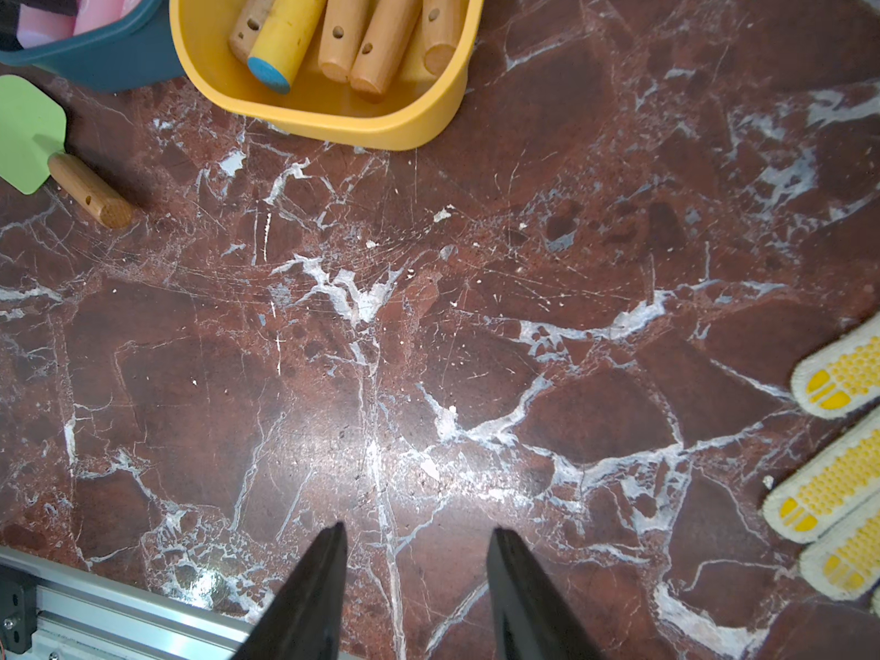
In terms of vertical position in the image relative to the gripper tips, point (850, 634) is further down.
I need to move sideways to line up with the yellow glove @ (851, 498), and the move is 23.8 cm right.
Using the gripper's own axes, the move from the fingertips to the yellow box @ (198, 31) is 12.3 cm left, 13.5 cm up and 19.0 cm forward.
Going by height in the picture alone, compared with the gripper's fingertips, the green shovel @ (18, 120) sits higher.
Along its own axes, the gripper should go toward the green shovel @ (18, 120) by 32.5 cm left and 9.7 cm up.
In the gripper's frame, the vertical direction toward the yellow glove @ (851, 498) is down.
